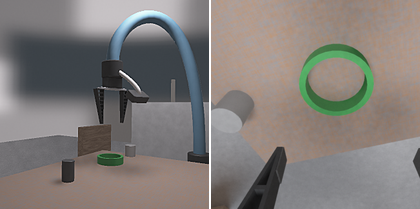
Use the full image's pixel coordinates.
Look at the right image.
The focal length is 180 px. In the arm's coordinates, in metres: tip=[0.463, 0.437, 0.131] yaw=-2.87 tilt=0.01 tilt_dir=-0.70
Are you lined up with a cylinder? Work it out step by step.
Cylinder: pixel (231, 111)
Going straight down, the gripper lands at: (343, 67)
Error right in the image ≈ -0.137 m
Error up in the image ≈ -0.042 m
Image right, in the arm's axes = (cos(yaw), sin(yaw)) = (cos(-2.87), sin(-2.87)) = (-0.963, -0.268)
Image up, in the arm's axes = (-sin(yaw), cos(yaw)) = (0.268, -0.963)
Move = error right * image right + error up * image up = -0.137 * (-0.963, -0.268) + (-0.042) * (0.268, -0.963) = (0.121, 0.077) m
Target = tip + move = (0.463, 0.437) + (0.121, 0.077) = (0.584, 0.514) m
Distance to move = sqrt(0.121^2 + 0.077^2) = 0.143 m
Lined up (within 0.02 m)? 0.143 >= 0.02, so no
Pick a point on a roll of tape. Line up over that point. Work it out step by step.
Roll of tape: pixel (338, 105)
Going straight down, the gripper lands at: (343, 67)
Error right in the image ≈ -0.005 m
Error up in the image ≈ -0.054 m
Image right, in the arm's axes = (cos(yaw), sin(yaw)) = (cos(-2.87), sin(-2.87)) = (-0.963, -0.268)
Image up, in the arm's axes = (-sin(yaw), cos(yaw)) = (0.268, -0.963)
Move = error right * image right + error up * image up = -0.005 * (-0.963, -0.268) + (-0.054) * (0.268, -0.963) = (-0.010, 0.053) m
Target = tip + move = (0.463, 0.437) + (-0.010, 0.053) = (0.453, 0.490) m
Distance to move = sqrt((-0.010)^2 + 0.053^2) = 0.054 m
Lined up to begin with (within 0.02 m)? 0.054 >= 0.02, so no
